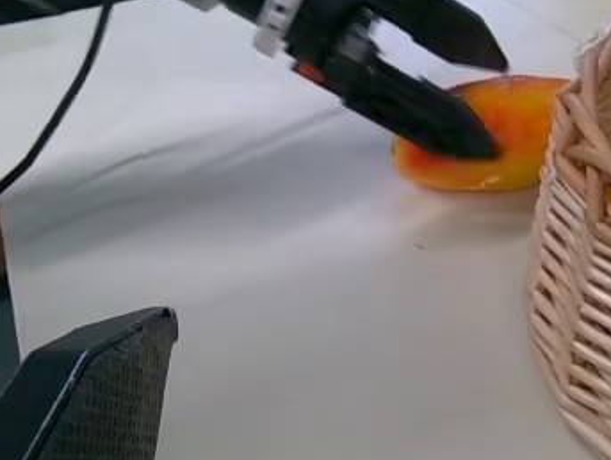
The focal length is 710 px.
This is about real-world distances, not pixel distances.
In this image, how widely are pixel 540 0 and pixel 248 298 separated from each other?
42.6 cm

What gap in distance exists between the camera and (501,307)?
28.2 cm

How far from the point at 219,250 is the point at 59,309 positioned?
7.5 cm

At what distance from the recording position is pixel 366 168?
377 millimetres

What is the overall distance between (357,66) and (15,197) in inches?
8.13

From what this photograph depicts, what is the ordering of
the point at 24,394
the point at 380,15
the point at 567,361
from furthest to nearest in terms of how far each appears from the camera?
the point at 380,15 → the point at 567,361 → the point at 24,394

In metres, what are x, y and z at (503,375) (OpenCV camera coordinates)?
(0.074, 0.054, 0.255)

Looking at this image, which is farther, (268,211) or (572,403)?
(268,211)

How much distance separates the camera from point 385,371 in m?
0.262

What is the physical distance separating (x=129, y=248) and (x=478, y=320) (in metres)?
0.170

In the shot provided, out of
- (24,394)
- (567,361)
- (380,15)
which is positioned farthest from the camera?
(380,15)

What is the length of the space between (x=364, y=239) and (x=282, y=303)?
0.176 feet

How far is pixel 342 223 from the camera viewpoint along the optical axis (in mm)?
340

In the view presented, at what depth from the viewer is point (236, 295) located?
308 millimetres

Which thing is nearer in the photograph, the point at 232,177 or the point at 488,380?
the point at 488,380

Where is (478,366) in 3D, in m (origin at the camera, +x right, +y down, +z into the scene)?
(0.065, 0.052, 0.259)

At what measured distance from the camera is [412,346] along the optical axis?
270 mm

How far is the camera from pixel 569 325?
216mm

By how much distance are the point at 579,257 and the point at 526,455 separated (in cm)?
7.3

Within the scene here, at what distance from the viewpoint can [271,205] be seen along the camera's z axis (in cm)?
35.9

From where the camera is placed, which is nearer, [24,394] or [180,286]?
[24,394]

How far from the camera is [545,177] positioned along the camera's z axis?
0.233 metres

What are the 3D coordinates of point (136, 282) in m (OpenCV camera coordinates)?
(-0.076, 0.024, 0.325)
